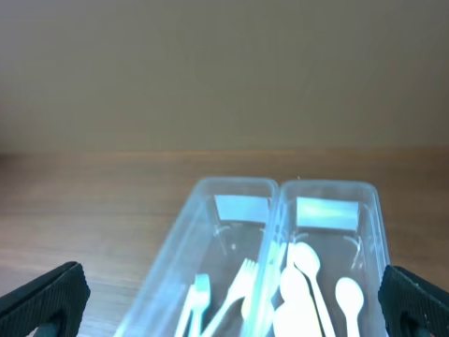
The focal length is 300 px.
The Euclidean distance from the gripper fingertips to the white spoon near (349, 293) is 0.356 metres.
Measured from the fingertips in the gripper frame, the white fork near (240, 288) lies 0.009 metres right, 0.262 metres down and 0.247 metres forward.
